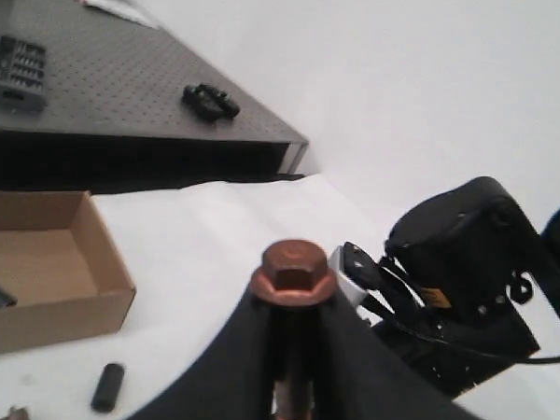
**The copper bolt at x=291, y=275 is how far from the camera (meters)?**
Approximately 0.096m.

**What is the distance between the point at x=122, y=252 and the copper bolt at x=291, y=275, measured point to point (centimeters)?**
Approximately 46.0cm.

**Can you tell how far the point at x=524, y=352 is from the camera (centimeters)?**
Approximately 27.2cm.

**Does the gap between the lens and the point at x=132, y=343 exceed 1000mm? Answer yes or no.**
No.

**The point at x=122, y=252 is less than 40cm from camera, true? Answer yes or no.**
No.

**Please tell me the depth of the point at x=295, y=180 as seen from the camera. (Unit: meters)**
Approximately 0.934m.

